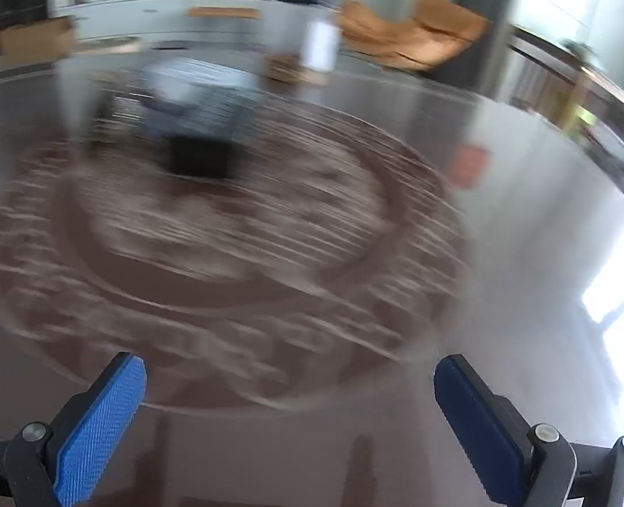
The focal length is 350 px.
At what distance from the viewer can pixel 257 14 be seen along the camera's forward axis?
6.563 feet

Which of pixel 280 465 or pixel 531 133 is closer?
pixel 280 465

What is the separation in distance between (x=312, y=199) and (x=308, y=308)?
2.98 inches

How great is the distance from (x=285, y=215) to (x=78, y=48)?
2.875m

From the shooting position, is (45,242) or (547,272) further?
(547,272)

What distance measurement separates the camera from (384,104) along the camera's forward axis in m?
0.342

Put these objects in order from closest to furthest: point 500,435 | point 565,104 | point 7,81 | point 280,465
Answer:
point 500,435
point 280,465
point 7,81
point 565,104

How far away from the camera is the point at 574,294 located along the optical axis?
0.188 m

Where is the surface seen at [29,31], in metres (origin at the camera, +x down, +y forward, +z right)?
(-1.665, 1.587, -2.041)

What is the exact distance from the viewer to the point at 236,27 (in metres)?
2.203

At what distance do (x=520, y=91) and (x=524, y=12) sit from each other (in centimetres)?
59.8

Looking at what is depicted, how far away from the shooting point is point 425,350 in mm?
141

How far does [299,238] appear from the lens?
0.573 ft

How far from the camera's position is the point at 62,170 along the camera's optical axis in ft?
0.595

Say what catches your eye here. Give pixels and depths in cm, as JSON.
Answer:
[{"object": "inlay", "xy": [224, 234], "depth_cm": 16.7}, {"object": "glossy table", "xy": [541, 264], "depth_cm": 20.1}, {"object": "black box", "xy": [203, 149], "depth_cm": 20.0}]

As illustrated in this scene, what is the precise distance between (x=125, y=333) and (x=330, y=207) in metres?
0.126

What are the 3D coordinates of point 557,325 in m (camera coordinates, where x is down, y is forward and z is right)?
(0.041, 0.165, 0.142)

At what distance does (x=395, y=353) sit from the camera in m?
0.137
